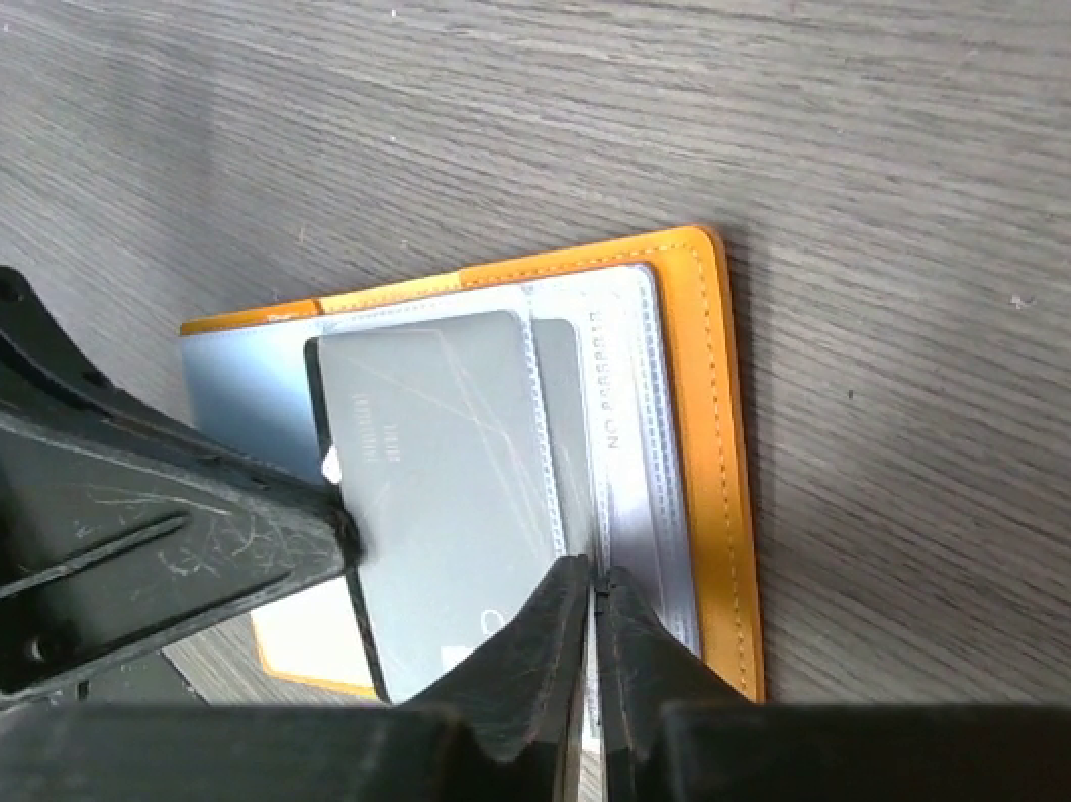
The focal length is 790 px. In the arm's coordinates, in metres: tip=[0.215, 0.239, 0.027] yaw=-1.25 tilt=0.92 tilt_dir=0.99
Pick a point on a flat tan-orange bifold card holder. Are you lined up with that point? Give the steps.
Flat tan-orange bifold card holder: pixel (714, 405)
Where the gripper would land if lowered straight down: (590, 579)
Offset right in the image ~ 0.021 m
Offset up in the image ~ 0.033 m
Image right, in the arm's axes = (cos(yaw), sin(yaw)) = (cos(-1.25), sin(-1.25)) = (0.315, -0.949)
Image up, in the arm's axes = (-sin(yaw), cos(yaw)) = (0.949, 0.315)
Move = offset right * image right + offset up * image up = 0.021 * (0.315, -0.949) + 0.033 * (0.949, 0.315) = (0.038, -0.010) m
Goal = tip + move = (0.215, 0.239) + (0.038, -0.010) = (0.253, 0.229) m
Length of the move = sqrt(0.038**2 + (-0.010)**2) = 0.039 m
Lined up (within 0.02 m)? 0.039 >= 0.02, so no
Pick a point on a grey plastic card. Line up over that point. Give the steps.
Grey plastic card: pixel (451, 475)
Where the gripper would land if lowered straight down: (590, 579)
Offset right in the image ~ -0.033 m
Offset up in the image ~ 0.016 m
Image right, in the arm's axes = (cos(yaw), sin(yaw)) = (cos(-1.25), sin(-1.25)) = (0.315, -0.949)
Image up, in the arm's axes = (-sin(yaw), cos(yaw)) = (0.949, 0.315)
Move = offset right * image right + offset up * image up = -0.033 * (0.315, -0.949) + 0.016 * (0.949, 0.315) = (0.005, 0.036) m
Goal = tip + move = (0.215, 0.239) + (0.005, 0.036) = (0.220, 0.275) m
Length of the move = sqrt(0.005**2 + 0.036**2) = 0.036 m
Lined up before moving (within 0.02 m)? 0.036 >= 0.02, so no
